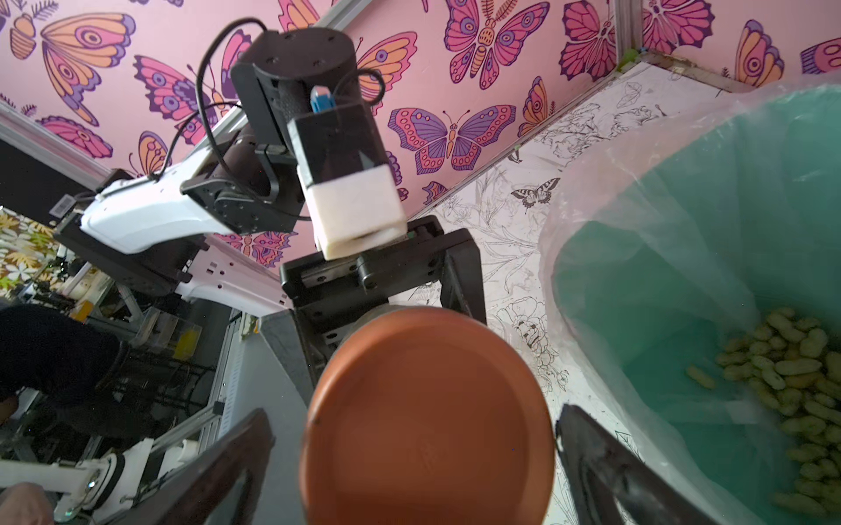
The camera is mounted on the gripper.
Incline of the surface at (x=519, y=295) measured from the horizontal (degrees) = 0
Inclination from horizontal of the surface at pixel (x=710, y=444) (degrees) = 4
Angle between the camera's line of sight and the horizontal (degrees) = 44
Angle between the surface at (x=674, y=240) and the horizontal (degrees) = 72
